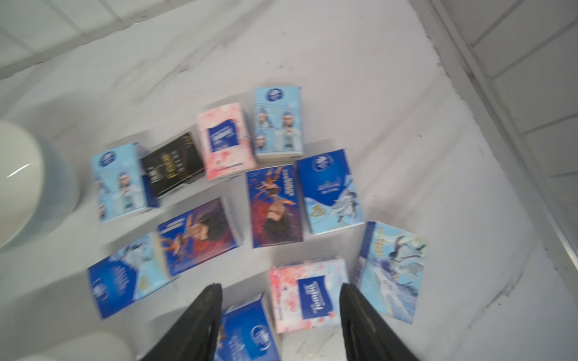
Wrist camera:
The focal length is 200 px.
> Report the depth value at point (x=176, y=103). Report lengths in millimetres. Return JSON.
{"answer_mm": 256}
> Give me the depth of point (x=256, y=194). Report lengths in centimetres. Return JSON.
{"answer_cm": 21}
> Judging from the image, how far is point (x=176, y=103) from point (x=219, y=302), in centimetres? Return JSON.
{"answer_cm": 24}
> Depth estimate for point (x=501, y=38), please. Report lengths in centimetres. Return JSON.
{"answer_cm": 25}
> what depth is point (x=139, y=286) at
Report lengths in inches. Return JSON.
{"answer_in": 8}
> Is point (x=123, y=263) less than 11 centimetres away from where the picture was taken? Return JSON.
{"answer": false}
